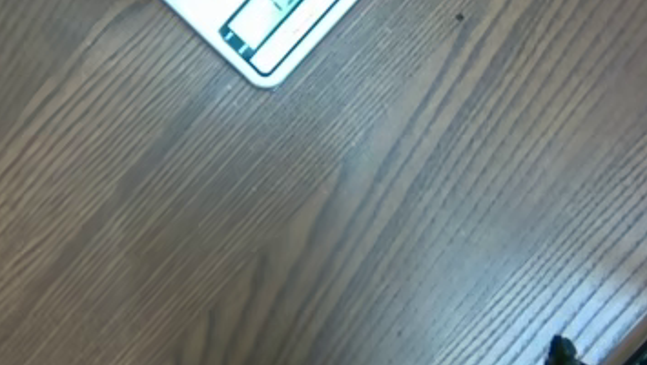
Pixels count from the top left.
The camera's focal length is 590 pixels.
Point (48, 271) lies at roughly 34.6 cm from the camera.
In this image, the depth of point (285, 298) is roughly 35.7 cm.
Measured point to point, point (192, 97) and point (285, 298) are 13.2 cm apart.
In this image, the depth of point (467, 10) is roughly 35.3 cm.
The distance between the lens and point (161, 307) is 35.2 cm.
